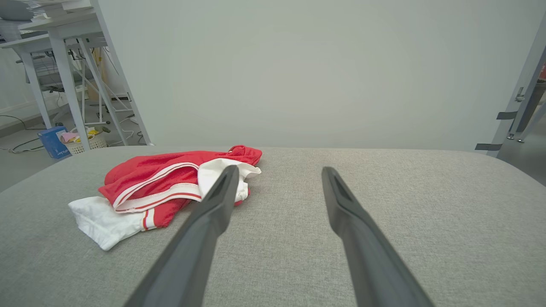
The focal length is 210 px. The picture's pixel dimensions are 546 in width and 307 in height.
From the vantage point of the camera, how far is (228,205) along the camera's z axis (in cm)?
9.0

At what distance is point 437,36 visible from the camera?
480 mm

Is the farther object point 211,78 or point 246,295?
point 211,78

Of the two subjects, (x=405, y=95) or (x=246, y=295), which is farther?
(x=405, y=95)

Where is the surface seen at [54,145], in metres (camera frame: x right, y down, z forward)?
(-1.578, -0.056, 1.436)

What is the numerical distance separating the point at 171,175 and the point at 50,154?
1864mm

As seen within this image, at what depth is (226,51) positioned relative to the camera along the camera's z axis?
24.38 inches

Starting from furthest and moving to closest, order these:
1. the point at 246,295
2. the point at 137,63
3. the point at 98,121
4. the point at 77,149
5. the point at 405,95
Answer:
1. the point at 98,121
2. the point at 77,149
3. the point at 137,63
4. the point at 405,95
5. the point at 246,295

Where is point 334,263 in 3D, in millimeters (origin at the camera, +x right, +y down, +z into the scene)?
(66, 118, 221)

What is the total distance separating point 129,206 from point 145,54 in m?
0.612

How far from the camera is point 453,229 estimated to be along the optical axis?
247 mm

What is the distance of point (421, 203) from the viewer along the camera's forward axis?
0.945ft

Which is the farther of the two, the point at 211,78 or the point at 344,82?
the point at 211,78

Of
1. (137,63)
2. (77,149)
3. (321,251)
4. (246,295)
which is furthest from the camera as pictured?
(77,149)

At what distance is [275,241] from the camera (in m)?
0.249

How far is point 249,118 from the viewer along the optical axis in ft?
2.330

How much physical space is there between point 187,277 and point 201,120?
0.760 meters

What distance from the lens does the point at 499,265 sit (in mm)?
204

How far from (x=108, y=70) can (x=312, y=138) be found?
3.075m

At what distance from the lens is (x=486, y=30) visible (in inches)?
17.63

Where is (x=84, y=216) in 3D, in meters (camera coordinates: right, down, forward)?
(-0.279, 0.095, 0.297)

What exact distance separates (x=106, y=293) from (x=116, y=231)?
2.99 inches

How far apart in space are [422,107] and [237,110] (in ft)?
1.801
